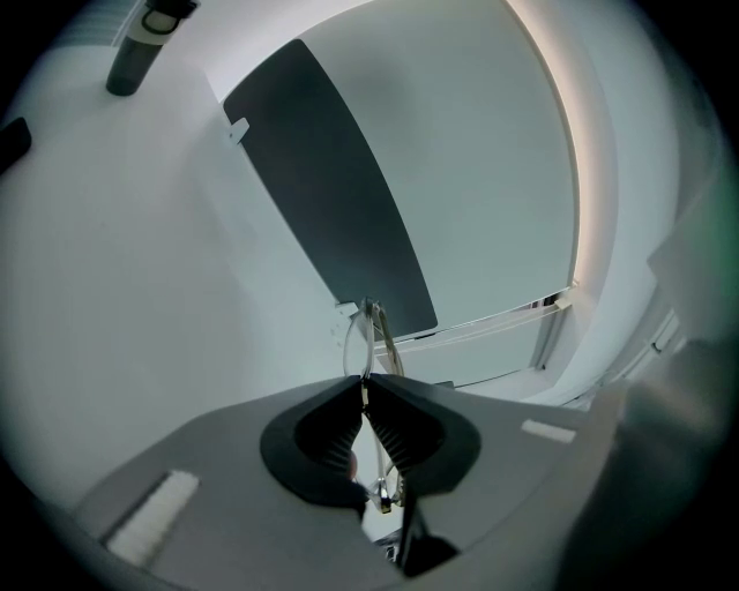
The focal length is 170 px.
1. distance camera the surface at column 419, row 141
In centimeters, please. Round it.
39 cm
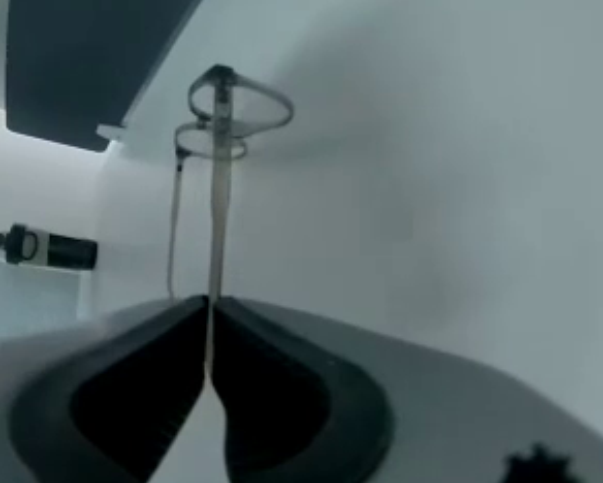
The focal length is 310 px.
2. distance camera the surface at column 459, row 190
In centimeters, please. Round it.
14 cm
